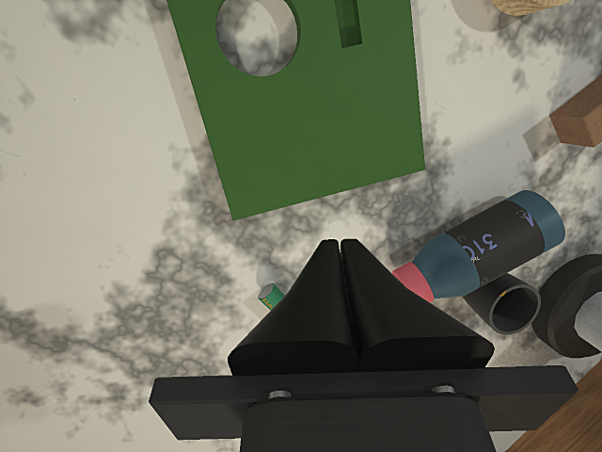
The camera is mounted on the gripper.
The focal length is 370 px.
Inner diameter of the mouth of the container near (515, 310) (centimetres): 3.5
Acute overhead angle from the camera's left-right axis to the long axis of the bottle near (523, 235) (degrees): 26
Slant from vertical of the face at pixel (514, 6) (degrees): 0
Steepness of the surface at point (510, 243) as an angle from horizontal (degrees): 23
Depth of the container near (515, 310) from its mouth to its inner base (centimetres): 3.6
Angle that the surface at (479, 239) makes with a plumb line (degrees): 37
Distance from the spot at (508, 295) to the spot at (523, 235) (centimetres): 7.2
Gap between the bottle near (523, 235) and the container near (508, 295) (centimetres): 0.6
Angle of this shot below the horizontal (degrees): 68
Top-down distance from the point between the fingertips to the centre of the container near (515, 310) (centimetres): 17.9
